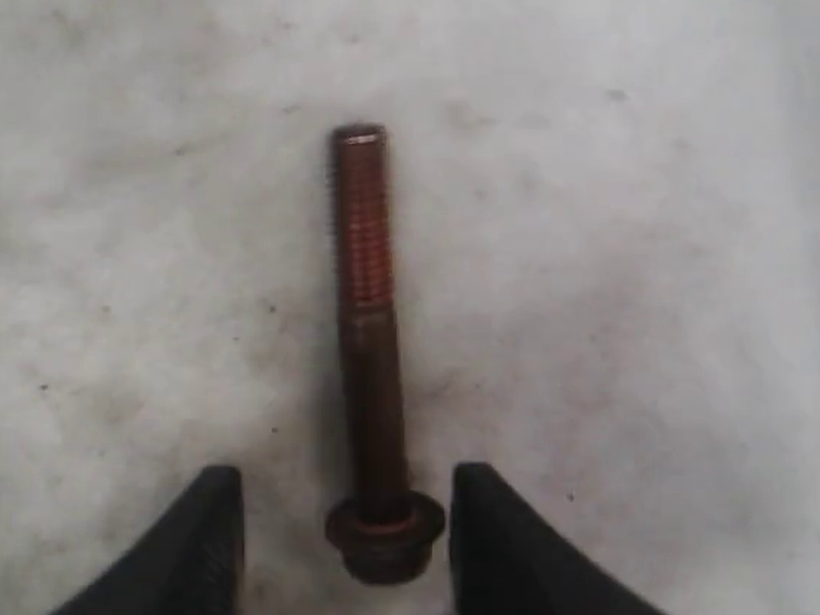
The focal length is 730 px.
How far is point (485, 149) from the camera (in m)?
0.120
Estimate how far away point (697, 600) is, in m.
0.158
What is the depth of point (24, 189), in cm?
10.8
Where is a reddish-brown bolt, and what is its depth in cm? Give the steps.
Pixel: (373, 363)
Edges: (385, 131), (385, 584)
Span in the image = 584 - 131 = 453 px
Actual span ≈ 7.4 cm
Distance = focal length × actual span / span in the image = 730 × 7.4 / 453 = 11.9 cm
